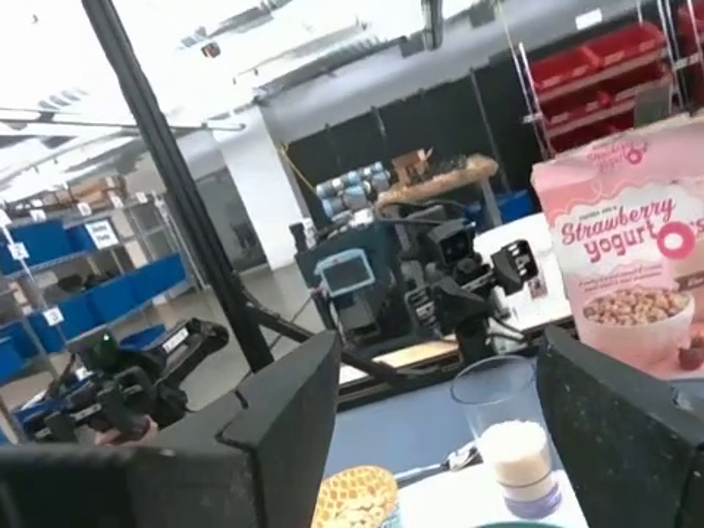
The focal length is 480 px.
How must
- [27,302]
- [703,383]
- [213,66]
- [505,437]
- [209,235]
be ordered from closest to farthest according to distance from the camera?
[505,437] < [703,383] < [209,235] < [27,302] < [213,66]

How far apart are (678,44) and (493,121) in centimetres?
164.7

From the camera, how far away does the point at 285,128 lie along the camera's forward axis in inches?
213.57

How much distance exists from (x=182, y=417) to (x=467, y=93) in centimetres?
437.3

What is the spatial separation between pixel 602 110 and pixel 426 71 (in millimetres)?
1763

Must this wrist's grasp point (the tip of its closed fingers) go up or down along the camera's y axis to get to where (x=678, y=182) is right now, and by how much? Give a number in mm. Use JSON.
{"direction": "up", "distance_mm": 107}

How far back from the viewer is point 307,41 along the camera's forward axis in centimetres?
496.8

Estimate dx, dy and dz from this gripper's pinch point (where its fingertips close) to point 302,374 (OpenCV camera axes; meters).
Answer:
(-0.027, 0.000, -0.027)

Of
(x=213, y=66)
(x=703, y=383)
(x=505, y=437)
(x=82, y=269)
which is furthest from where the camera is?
(x=213, y=66)

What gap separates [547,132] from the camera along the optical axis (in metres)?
4.21

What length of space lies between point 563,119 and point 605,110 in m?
0.35

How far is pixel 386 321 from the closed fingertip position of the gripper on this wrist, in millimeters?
2908

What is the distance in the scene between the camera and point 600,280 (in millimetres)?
564

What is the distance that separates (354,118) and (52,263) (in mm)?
3023

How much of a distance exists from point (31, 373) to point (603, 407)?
3.98 meters

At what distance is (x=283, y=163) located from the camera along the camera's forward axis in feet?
17.88

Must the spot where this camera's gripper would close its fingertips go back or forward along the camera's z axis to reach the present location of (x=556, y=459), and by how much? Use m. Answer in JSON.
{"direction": "forward", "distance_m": 0.399}

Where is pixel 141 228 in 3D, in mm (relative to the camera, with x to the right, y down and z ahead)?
(-2017, -345, 4714)

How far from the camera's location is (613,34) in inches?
156.45

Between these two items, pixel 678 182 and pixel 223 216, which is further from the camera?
pixel 223 216

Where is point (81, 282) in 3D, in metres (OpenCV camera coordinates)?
(-2.153, 0.148, 3.933)

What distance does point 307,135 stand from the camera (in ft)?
17.20

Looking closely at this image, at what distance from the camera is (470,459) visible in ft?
1.87

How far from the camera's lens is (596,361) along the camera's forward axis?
82mm

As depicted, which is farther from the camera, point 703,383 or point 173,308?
point 173,308

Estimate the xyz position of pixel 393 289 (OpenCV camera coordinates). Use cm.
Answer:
(26.6, 16.0, 293.3)
